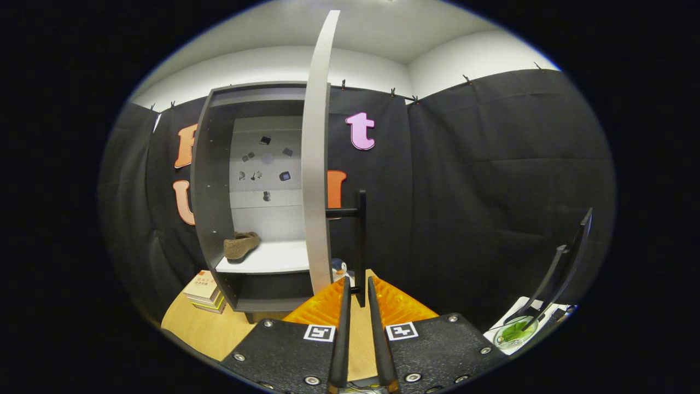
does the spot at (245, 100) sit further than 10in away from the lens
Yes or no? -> yes
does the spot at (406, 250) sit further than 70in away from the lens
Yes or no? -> no
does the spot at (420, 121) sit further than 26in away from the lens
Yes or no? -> yes
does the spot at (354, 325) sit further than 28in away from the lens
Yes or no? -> no
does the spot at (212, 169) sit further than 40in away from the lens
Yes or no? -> no
